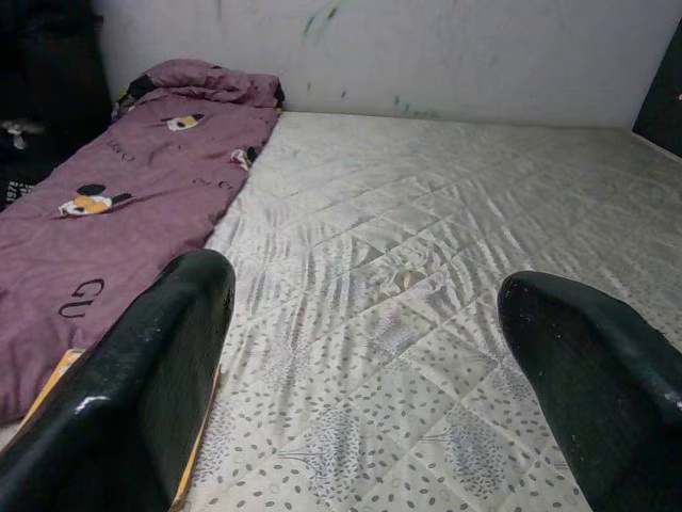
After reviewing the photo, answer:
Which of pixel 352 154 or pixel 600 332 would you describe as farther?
pixel 352 154

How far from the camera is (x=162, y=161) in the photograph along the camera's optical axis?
1001 millimetres

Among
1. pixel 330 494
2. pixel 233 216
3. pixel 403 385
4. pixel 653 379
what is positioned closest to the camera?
pixel 653 379

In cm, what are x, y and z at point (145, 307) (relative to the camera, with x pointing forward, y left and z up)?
(7.1, 3.3, -0.9)

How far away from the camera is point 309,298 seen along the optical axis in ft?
2.162

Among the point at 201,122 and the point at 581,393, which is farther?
the point at 201,122

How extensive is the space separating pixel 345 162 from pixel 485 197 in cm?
35.9

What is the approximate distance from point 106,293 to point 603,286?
784mm

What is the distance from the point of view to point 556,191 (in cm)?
105.7

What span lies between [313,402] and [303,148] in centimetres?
81.9

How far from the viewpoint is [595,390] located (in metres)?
0.070

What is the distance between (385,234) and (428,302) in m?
0.204

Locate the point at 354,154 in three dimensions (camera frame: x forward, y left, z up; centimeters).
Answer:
(116.5, -2.6, 27.2)

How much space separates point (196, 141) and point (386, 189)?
19.67 inches

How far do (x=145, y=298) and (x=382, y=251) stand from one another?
71.2 centimetres

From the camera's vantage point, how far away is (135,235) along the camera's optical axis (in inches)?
29.27

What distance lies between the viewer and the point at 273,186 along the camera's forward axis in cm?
97.6

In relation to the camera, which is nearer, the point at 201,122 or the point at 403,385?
the point at 403,385

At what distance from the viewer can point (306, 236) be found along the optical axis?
2.645ft

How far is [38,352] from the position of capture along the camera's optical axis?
494mm

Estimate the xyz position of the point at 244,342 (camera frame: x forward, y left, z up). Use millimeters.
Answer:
(576, 133, -116)

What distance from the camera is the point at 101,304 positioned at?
1.934 feet

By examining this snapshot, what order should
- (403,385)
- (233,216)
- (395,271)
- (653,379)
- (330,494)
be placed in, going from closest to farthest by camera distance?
(653,379) → (330,494) → (403,385) → (395,271) → (233,216)
